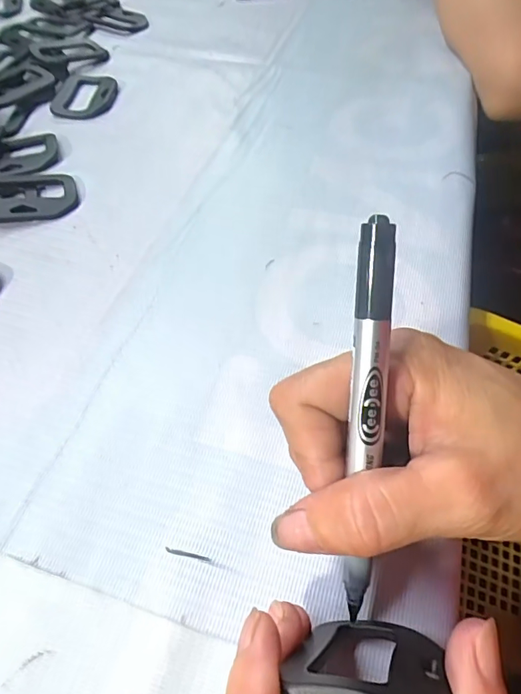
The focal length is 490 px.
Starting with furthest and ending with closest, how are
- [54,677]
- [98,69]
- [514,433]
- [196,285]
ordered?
1. [98,69]
2. [196,285]
3. [54,677]
4. [514,433]

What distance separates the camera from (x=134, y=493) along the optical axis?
19.4 centimetres

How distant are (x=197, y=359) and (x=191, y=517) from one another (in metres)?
0.07

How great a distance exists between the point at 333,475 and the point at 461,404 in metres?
0.04

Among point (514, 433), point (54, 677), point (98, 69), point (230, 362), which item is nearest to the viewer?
point (514, 433)

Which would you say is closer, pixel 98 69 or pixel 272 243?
pixel 272 243

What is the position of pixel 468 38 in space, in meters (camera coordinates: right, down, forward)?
(0.167, -0.248, 0.391)

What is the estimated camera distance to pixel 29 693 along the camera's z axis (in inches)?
6.15

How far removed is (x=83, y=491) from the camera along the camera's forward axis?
194mm

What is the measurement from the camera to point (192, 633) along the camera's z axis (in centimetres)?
16.4

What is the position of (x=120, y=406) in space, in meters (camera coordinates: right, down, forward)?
(-0.062, 0.027, 0.217)

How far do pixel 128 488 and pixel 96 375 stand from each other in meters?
0.06

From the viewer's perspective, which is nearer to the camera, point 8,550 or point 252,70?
point 8,550

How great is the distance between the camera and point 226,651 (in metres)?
0.16

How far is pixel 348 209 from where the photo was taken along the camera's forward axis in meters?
0.29

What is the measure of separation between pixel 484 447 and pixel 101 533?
13.9 cm

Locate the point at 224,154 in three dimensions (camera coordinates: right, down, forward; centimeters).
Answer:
(-2.4, -13.1, 33.2)

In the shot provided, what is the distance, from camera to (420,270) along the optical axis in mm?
261

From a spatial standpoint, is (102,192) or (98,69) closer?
(102,192)

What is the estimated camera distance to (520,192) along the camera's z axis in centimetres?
61.9

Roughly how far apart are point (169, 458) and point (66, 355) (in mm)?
78

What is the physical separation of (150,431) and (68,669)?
0.09 meters

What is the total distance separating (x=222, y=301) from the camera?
256mm
